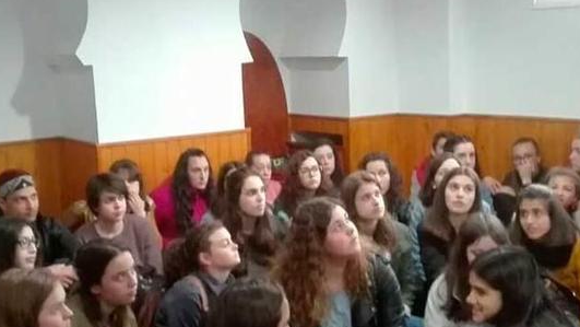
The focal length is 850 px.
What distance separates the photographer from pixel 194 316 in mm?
3094

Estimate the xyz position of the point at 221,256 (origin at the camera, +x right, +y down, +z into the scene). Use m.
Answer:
(-0.26, 0.35, 3.24)

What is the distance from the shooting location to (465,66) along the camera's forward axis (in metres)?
6.56

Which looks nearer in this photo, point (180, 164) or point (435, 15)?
point (180, 164)

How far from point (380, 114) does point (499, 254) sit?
4.21 meters

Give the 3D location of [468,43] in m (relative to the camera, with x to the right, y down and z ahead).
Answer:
(1.36, -0.92, 6.53)

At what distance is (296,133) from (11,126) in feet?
7.70

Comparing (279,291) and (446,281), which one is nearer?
(279,291)

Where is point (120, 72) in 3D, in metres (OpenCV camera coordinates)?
(-1.13, -0.60, 5.70)

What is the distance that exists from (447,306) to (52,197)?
3.77 metres

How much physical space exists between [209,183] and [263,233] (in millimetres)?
1208

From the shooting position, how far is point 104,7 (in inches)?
220

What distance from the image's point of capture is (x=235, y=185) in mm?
4165

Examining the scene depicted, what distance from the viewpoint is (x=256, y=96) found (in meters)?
7.26

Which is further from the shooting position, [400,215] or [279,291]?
[400,215]

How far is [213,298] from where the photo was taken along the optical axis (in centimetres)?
313

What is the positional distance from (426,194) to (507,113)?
2059mm

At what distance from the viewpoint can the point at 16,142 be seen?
6068mm

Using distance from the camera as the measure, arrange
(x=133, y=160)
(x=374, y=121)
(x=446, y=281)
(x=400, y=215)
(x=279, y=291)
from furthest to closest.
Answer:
1. (x=374, y=121)
2. (x=133, y=160)
3. (x=400, y=215)
4. (x=446, y=281)
5. (x=279, y=291)

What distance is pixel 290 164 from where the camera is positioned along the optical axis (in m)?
4.87

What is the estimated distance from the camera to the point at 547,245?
11.3 ft

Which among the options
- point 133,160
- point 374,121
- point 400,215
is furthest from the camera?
point 374,121

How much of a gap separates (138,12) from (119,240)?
2031 millimetres
